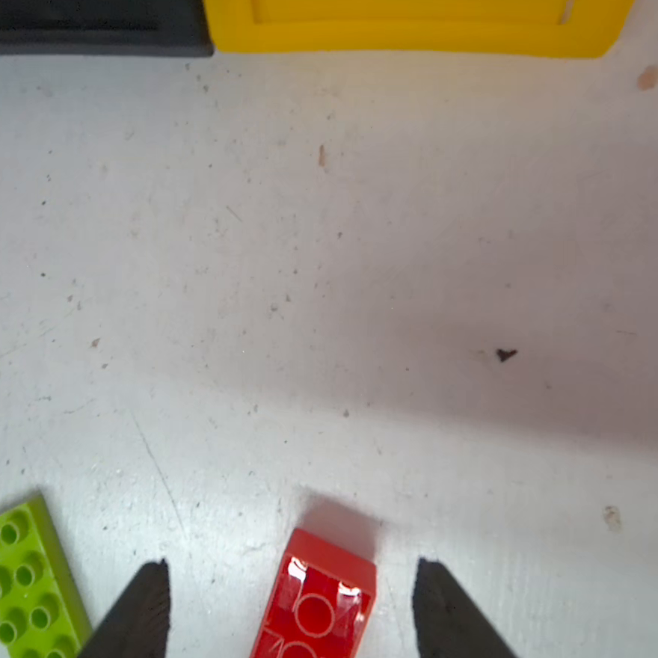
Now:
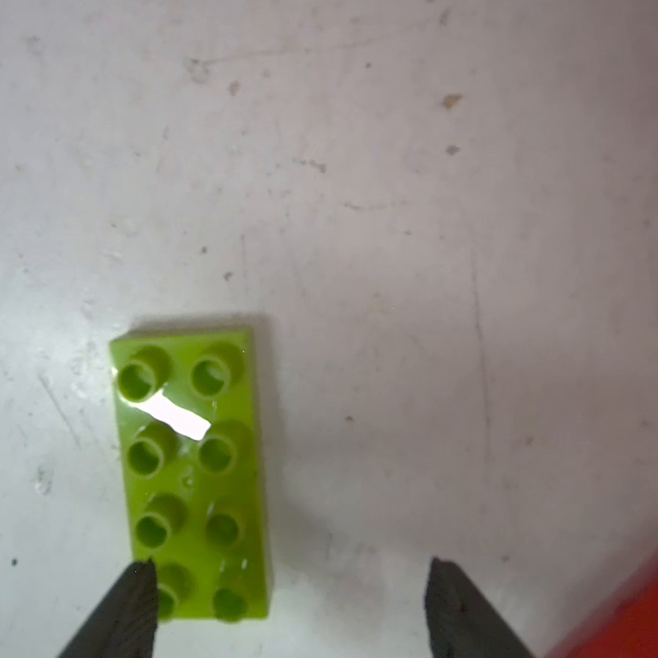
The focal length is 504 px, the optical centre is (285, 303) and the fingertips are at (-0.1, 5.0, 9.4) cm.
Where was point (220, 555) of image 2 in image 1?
[44, 633]
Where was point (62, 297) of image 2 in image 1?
out of view
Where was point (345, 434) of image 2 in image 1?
[106, 537]
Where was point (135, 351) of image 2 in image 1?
out of view
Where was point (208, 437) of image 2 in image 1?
[19, 566]
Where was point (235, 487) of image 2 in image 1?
[39, 591]
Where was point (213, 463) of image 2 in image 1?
[24, 581]
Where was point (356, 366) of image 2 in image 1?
[98, 496]
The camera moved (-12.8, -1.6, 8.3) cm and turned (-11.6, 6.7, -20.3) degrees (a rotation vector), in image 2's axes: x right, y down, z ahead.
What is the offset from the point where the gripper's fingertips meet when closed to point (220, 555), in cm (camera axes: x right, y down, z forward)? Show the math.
Match in image 1: (44, 633)
Lens distortion: small
Corrected for the turn = (44, 633) rotated by (11.6, -6.7, 20.3) degrees = (-90, 415)
Parallax in x = -90 - 220 = -310 px
Pixels from centre = -90 - 285 = -375 px
Depth = (focal length * move right - pixels from centre * move ahead) / parallax = (504 * (-12.8) - (-375) * 8.3) / (-310) = (-6451.2 - (-3112.5)) / (-310) = -3338.7 / (-310) = 10.8 cm
Right of the camera ≈ -1.4 cm
Down from the camera ≈ 5.0 cm
From the fingertips = (right, down, depth) - fingertips = (-1.4, 5.0, 10.8) - (-0.1, 5.0, 9.4) = (-1.3, 0.0, 1.4) cm
If I closed now, would that point be between the fingertips? maybe
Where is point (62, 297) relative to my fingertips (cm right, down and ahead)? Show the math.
Match in image 1: out of view, so can't triangulate
Depth ≈ 12.1 cm
Right of the camera = (x - centre x) * depth / focal length = (62 - 285) * 12.1 / 504 = -5.4 cm
Down from the camera = (y - centre y) * depth / focal length = (297 - 303) * 12.1 / 504 = -0.1 cm
From the fingertips = (right, down, depth) - fingertips = (-5.4, -0.1, 12.1) - (-0.1, 5.0, 9.4) = (-5.3, -5.1, 2.7) cm
If I closed now, would that point be between the fingertips? no
